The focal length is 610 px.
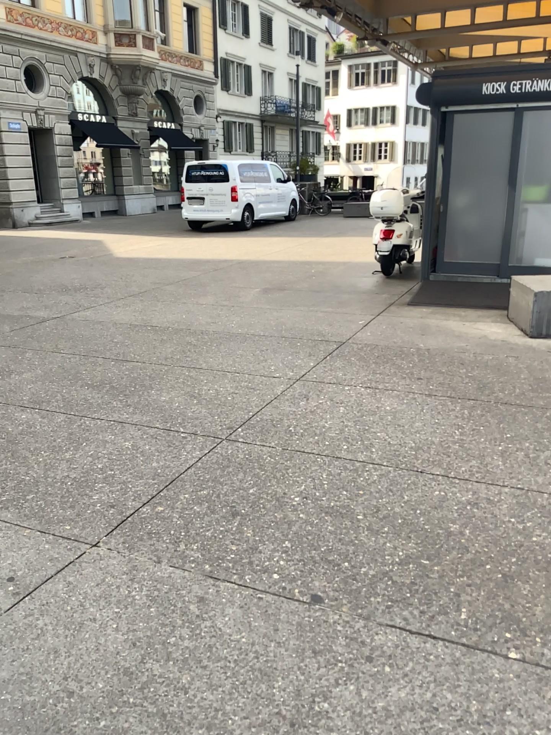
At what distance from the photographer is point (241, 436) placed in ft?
11.4

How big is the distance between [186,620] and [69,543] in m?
0.73

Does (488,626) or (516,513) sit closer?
(488,626)

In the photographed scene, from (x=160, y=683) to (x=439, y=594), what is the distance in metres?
0.99

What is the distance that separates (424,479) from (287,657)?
4.24 ft

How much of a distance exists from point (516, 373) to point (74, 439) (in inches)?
119

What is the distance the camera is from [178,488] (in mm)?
2922

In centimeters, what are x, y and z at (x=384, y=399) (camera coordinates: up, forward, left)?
(-26, 393, -71)

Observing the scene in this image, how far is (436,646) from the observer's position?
1.91 m

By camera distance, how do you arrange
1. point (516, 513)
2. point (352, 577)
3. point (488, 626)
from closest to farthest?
point (488, 626) < point (352, 577) < point (516, 513)

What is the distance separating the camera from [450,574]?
2236mm

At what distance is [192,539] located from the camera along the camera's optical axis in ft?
8.22

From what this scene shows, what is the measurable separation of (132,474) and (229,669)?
142cm

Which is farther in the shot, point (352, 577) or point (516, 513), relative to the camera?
point (516, 513)

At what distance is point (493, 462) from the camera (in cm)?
305

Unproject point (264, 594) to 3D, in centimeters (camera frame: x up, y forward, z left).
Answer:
(-84, 217, 4)

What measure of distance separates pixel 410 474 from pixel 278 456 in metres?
0.69

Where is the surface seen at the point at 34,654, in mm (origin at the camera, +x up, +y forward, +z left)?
(-923, 1899, 750)

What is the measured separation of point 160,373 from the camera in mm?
4520

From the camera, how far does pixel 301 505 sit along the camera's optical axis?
274cm

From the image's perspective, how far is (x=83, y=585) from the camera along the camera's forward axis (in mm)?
2221

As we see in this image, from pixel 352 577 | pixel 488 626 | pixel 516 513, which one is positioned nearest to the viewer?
pixel 488 626
